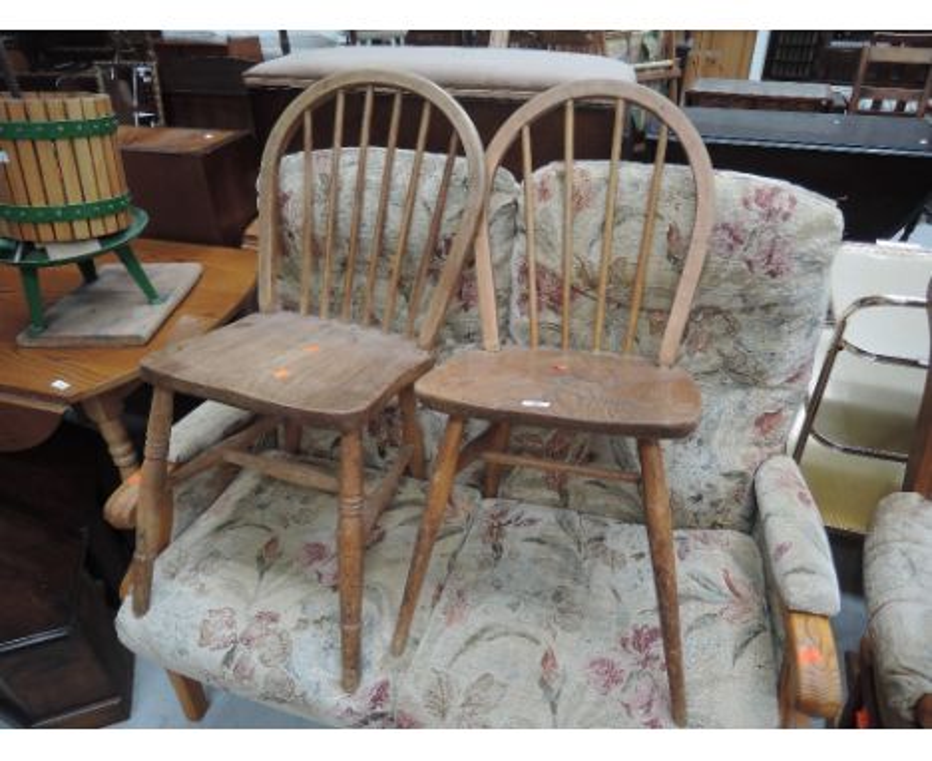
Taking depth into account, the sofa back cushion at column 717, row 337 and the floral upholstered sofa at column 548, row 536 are 1.6 feet apart.
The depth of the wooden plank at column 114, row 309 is 5.9 feet.
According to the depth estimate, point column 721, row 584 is 5.2 feet from the camera.
